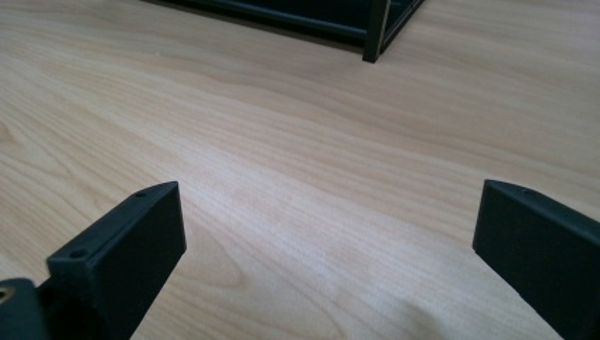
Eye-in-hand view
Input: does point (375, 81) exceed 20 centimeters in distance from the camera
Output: no
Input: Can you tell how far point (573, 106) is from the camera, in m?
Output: 0.149 meters
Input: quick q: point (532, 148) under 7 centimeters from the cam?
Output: no
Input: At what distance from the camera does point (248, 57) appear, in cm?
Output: 17.2 centimeters
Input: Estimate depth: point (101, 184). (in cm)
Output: 10.4 centimeters
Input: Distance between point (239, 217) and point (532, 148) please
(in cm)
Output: 12.1 centimeters
